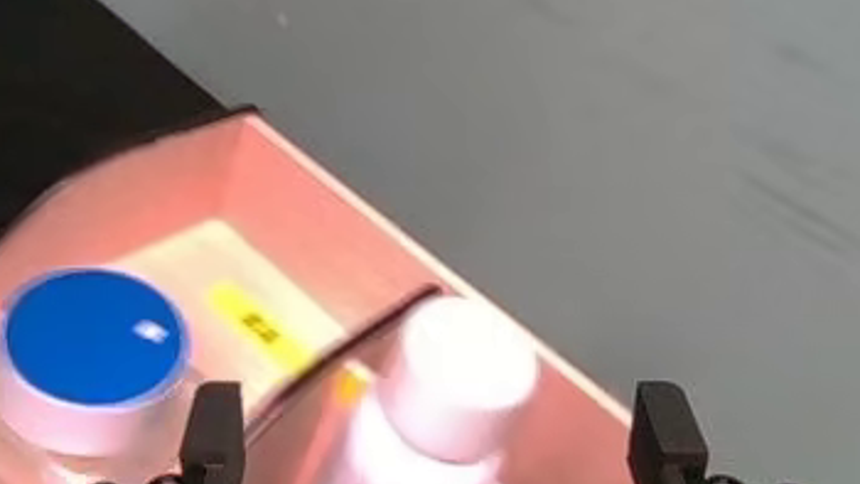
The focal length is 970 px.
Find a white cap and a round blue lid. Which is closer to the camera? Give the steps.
White cap: at (458, 384), depth ≈ 23.2 cm
Round blue lid: at (92, 337), depth ≈ 27.2 cm
Comparison: 23.2 < 27.2
Closer to the camera: white cap
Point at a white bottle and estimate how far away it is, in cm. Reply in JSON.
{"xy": [418, 458], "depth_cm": 24.2}
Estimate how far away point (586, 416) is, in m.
0.327
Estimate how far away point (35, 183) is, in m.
0.532
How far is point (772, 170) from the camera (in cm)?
43.2
